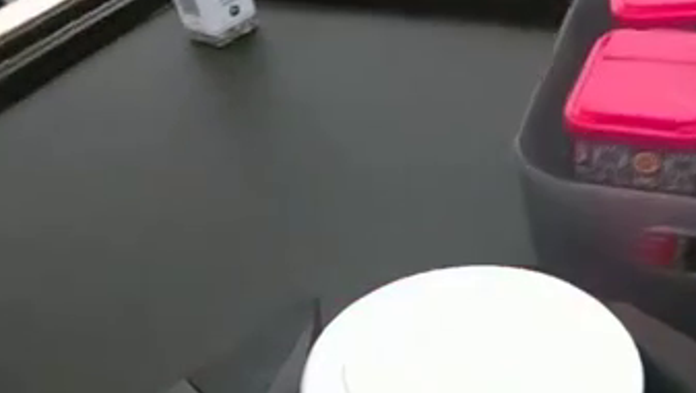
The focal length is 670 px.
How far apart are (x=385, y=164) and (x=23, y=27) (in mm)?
380

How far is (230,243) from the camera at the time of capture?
1.103 feet

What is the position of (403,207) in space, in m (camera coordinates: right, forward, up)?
(0.028, 0.330, -0.006)

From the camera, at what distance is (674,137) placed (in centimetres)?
19.3

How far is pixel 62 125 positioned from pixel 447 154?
26.9cm

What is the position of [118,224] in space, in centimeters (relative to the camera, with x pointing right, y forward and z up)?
(-12.1, 36.8, -1.5)

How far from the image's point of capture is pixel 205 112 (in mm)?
446

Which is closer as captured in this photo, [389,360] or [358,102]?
[389,360]

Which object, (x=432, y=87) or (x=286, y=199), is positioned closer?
(x=286, y=199)

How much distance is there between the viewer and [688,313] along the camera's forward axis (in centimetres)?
20.1

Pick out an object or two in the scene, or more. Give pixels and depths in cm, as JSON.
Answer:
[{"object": "lid", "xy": [471, 383], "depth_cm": 8.1}]

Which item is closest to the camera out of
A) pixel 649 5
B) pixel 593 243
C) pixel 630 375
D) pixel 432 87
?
pixel 630 375

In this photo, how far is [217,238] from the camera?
34.1cm

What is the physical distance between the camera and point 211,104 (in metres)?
0.452

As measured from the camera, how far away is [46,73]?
1.739 feet

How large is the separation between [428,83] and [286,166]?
108 millimetres

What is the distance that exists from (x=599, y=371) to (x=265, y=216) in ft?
0.912

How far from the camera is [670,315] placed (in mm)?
204
